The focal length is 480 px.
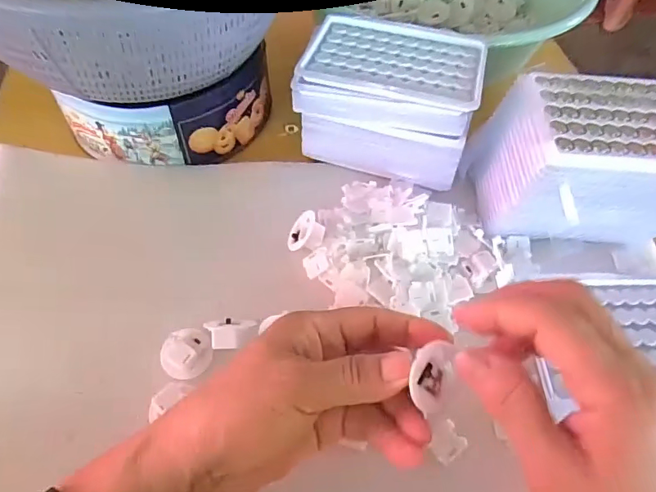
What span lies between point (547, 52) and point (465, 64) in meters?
1.88

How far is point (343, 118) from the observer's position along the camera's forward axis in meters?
0.37

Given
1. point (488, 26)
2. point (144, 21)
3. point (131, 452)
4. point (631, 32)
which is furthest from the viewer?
point (631, 32)

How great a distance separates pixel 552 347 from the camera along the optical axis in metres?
0.19

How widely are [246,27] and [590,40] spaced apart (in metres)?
2.08

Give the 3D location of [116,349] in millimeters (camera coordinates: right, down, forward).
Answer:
(-138, 67, 312)

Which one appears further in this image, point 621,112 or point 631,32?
point 631,32

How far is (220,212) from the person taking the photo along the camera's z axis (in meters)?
0.39

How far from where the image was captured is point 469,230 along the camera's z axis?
36.6cm

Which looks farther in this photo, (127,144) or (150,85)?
(127,144)

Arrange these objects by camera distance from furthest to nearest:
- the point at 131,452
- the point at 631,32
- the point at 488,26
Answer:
the point at 631,32
the point at 488,26
the point at 131,452

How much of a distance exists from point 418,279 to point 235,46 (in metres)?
0.22

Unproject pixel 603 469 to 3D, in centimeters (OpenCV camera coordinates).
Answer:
(9.9, 8.0, 17.4)

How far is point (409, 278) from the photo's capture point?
0.34 metres

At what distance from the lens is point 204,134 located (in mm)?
396

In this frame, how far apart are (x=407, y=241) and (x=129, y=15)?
237 mm

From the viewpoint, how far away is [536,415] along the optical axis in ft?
0.62

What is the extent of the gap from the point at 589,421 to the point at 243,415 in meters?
0.14

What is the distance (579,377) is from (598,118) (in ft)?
0.68

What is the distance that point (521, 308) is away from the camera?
198mm

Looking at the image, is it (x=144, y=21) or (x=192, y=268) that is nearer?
(x=144, y=21)

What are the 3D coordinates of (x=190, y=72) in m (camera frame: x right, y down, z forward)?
(-0.100, -0.126, 0.349)

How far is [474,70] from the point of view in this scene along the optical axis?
0.35 metres
